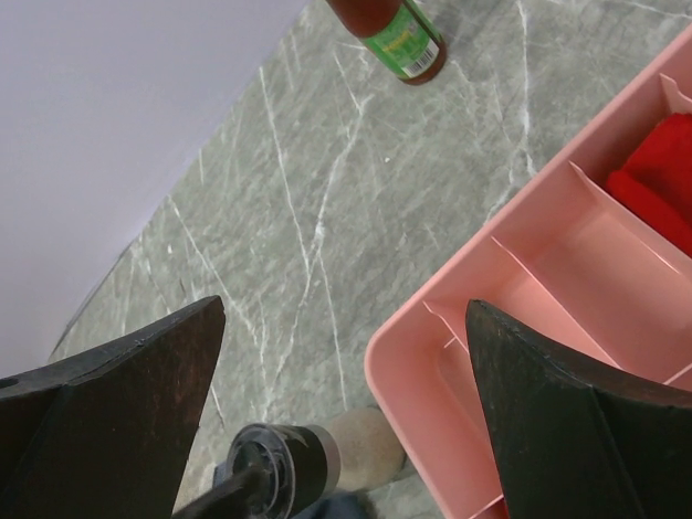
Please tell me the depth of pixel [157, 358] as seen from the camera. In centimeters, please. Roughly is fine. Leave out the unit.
10

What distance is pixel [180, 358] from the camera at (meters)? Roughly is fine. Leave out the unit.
0.12

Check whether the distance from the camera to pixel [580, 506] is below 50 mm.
Nope

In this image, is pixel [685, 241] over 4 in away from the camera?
Yep

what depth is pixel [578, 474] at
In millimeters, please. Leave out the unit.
72

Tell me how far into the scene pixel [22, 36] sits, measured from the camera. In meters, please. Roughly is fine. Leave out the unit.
0.45

